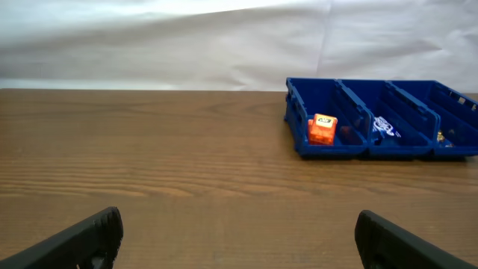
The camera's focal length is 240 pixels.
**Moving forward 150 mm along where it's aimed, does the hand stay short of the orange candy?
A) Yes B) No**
A

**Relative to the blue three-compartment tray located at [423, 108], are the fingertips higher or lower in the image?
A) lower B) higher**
A

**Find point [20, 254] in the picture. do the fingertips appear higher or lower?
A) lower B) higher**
B

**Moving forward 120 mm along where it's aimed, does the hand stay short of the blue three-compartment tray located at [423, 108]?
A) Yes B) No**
A

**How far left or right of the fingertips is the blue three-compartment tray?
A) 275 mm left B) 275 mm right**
B

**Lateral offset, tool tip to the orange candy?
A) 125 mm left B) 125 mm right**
B

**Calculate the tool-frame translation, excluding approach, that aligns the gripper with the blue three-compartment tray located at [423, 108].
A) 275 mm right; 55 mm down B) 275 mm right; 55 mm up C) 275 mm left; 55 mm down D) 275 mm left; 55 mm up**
A

